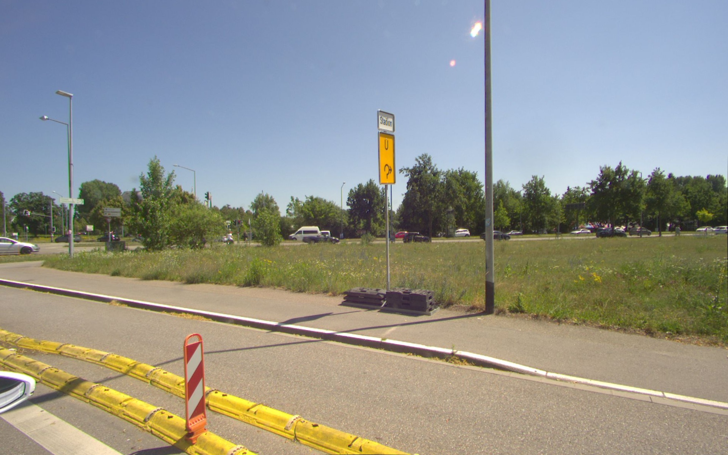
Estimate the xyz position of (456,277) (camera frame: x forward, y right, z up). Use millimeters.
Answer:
(10875, 2682, -1204)

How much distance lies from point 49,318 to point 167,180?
2044cm

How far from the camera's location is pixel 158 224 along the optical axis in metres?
24.7

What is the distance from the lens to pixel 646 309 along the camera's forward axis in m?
6.26

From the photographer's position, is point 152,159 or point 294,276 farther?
point 152,159

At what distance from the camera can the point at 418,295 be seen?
6509 millimetres

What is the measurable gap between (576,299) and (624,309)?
107cm

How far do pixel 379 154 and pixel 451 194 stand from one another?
127 feet

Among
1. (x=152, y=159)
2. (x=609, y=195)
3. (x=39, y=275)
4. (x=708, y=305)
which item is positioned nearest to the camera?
(x=708, y=305)

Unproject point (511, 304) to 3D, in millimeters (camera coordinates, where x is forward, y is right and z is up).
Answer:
(6740, 2657, -1216)

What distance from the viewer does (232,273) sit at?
10.7m

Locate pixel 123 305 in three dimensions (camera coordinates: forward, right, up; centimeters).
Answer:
(833, -538, -154)

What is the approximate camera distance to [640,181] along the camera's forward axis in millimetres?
51559

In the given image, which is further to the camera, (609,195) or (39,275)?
(609,195)

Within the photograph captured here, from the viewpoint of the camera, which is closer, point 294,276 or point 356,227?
point 294,276

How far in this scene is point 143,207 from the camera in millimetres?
23861

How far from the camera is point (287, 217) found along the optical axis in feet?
233

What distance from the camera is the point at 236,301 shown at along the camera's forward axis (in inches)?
313

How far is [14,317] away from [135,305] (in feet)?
6.51

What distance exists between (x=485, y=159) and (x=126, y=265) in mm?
12720

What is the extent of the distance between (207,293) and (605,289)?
9313 mm

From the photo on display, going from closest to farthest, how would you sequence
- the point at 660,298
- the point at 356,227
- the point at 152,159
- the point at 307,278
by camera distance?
the point at 660,298, the point at 307,278, the point at 152,159, the point at 356,227

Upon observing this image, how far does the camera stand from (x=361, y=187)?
6895 cm
